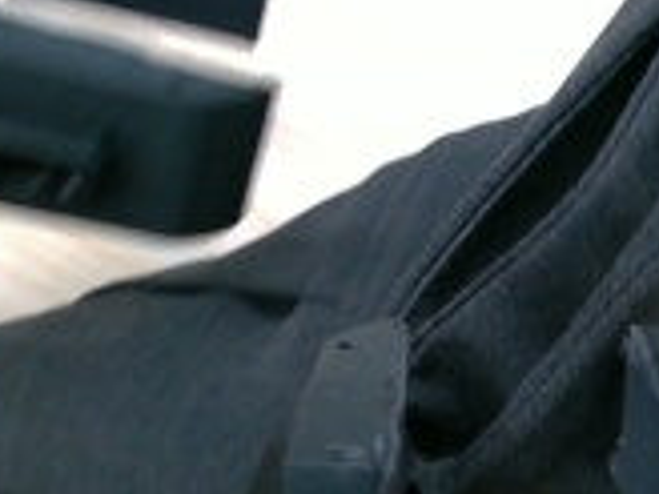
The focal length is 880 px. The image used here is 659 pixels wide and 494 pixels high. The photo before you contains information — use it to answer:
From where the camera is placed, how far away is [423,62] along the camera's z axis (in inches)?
9.81

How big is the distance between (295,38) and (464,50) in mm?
55

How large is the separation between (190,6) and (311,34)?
0.12m

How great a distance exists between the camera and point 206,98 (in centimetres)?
10.2

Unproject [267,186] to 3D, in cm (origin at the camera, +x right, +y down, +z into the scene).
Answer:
(-1.6, -1.6, 23.9)

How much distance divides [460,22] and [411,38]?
1.4 centimetres

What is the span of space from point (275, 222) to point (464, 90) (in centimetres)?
6.2

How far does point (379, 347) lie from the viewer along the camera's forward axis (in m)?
0.09

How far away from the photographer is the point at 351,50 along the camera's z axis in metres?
0.26

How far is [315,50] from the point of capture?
26.7 cm

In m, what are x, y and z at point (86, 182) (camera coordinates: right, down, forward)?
(-0.027, -0.007, 0.105)

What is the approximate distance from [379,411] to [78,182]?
4.8 centimetres

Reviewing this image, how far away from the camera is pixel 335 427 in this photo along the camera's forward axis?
7.6 cm

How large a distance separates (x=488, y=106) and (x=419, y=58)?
3.0cm

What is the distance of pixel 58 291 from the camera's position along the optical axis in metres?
0.24

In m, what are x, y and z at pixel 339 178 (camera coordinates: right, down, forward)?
(0.003, -0.017, 0.232)

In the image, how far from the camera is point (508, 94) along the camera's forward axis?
0.760 ft

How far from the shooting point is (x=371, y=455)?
0.07m
